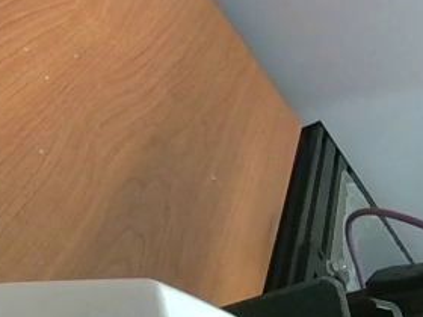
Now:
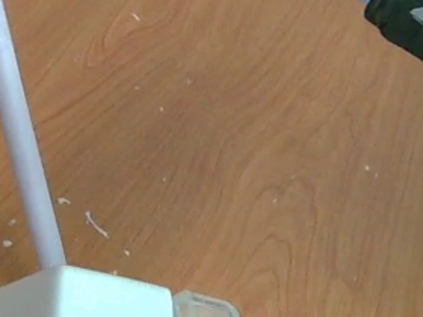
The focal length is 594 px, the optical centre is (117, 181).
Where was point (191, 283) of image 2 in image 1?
[52, 264]
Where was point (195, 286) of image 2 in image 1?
[57, 268]
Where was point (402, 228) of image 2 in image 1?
[232, 238]
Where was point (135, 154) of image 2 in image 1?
[16, 119]
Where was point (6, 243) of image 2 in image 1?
out of view
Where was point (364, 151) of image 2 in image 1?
[213, 161]
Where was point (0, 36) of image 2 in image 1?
out of view
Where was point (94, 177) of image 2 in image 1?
out of view
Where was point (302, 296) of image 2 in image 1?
hidden
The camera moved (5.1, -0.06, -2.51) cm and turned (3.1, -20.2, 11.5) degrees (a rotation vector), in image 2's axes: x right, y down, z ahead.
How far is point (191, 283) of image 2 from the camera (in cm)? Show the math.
In image 1: (52, 264)
Lens distortion: small
With the camera's turn undone = (52, 264) rotated by (-3.1, 20.2, -11.5) degrees = (286, 290)
Parallax in x = 286 - 191 = 95 px
Pixels from centre = 286 - 117 = 169 px
Depth = (focal length * move right - pixels from centre * move ahead) / parallax = (594 * 5.1 - 169 * (-2.51)) / 95 = (3029.4 - (-424.19)) / 95 = 3453.59 / 95 = 36.4 cm
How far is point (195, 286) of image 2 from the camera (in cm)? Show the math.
In image 1: (57, 268)
Lens distortion: small
With the camera's turn undone = (57, 268) rotated by (-3.1, 20.2, -11.5) degrees = (292, 294)
Parallax in x = 292 - 195 = 97 px
Pixels from centre = 292 - 117 = 175 px
Depth = (focal length * move right - pixels from centre * move ahead) / parallax = (594 * 5.1 - 175 * (-2.51)) / 97 = (3029.4 - (-439.25)) / 97 = 3468.65 / 97 = 35.8 cm
